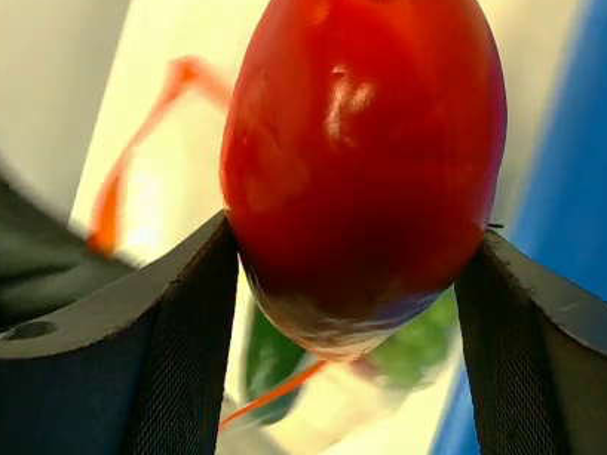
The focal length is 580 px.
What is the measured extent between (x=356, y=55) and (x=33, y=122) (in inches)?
28.59

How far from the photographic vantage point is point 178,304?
0.097 metres

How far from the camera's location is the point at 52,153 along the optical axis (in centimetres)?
75.7

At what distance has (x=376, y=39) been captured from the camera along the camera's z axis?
9.2 centimetres

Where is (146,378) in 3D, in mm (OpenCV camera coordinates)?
(-22, 21, 86)

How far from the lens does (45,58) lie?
2.295 feet

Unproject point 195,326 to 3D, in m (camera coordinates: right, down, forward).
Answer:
(-0.019, 0.017, 0.106)

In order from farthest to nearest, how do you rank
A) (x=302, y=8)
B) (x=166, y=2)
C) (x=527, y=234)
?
(x=166, y=2)
(x=527, y=234)
(x=302, y=8)

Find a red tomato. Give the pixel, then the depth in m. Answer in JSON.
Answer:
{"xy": [365, 138], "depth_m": 0.096}

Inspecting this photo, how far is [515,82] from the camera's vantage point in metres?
0.398

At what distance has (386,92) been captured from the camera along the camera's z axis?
0.304 feet

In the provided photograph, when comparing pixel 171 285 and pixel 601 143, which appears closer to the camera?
pixel 171 285

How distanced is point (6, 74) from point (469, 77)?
2.331 feet

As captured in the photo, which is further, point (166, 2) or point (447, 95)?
point (166, 2)

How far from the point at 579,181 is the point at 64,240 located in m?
0.261

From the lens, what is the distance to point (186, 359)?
10.2cm

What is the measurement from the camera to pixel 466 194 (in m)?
0.105

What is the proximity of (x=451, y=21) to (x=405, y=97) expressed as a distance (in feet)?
0.056
